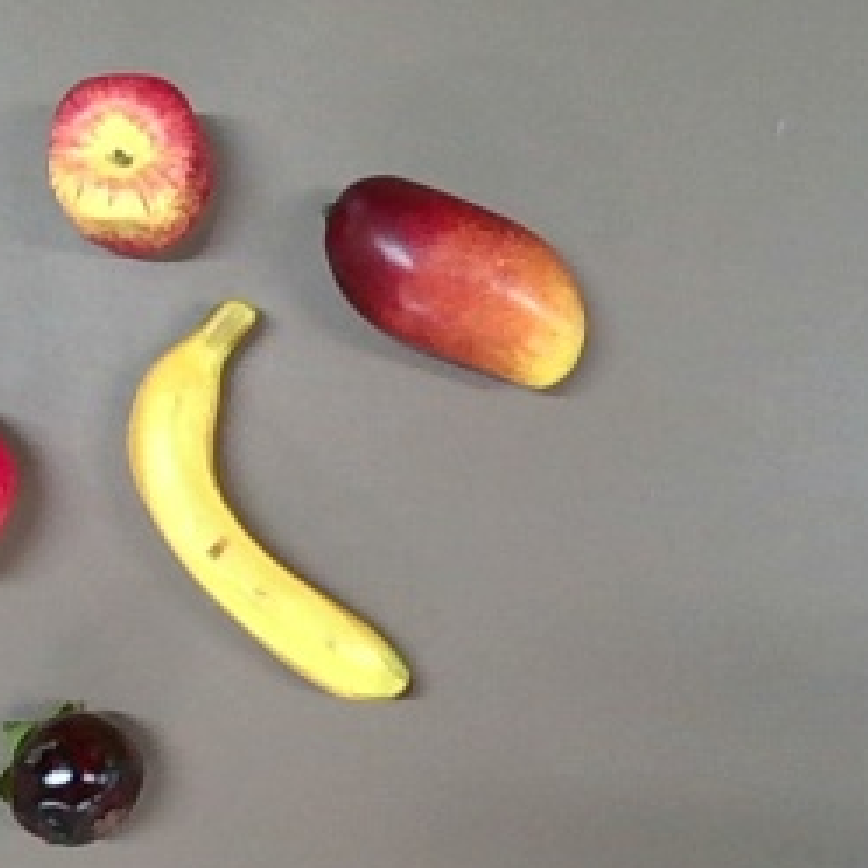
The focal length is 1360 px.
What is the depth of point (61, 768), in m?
0.598
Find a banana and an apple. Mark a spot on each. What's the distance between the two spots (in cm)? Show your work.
Banana: at (285, 614), depth ≈ 59.8 cm
Apple: at (131, 145), depth ≈ 55.3 cm
Gap in the image plane ≈ 20.2 cm
Depth gap = 59.8 − 55.3 = 4.5 cm
Straight-line distance = √(gap in the image plane² + depth gap²) = √(20.2² + 4.5²) = 20.7 cm
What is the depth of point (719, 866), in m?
0.636
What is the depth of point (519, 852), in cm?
64.0
